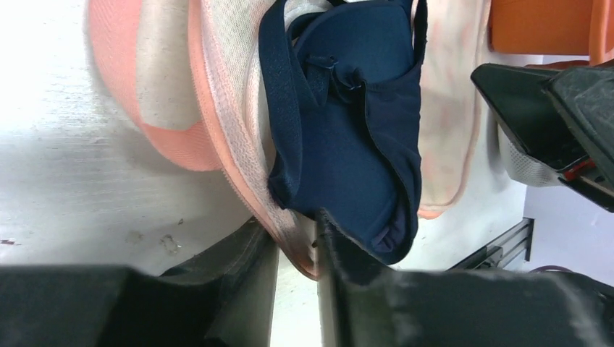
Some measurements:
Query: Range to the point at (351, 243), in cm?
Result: Approx. 9.6 cm
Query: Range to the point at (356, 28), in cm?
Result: Approx. 16.7 cm
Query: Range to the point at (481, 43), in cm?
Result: Approx. 36.3 cm
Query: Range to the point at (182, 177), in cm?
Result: Approx. 14.6 cm
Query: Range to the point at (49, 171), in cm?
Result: Approx. 11.2 cm
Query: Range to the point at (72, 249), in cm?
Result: Approx. 12.0 cm
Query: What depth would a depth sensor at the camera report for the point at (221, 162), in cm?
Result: Approx. 10.9 cm
